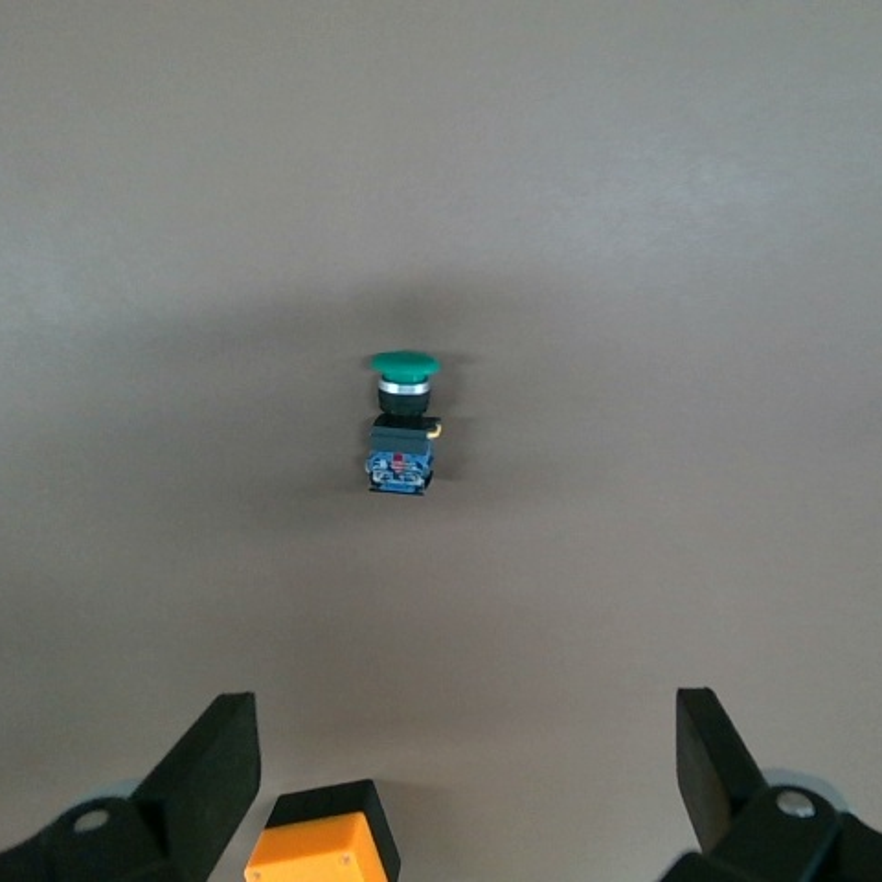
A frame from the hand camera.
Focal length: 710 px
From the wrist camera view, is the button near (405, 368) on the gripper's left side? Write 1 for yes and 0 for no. 1
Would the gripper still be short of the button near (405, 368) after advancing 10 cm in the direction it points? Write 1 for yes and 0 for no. 1
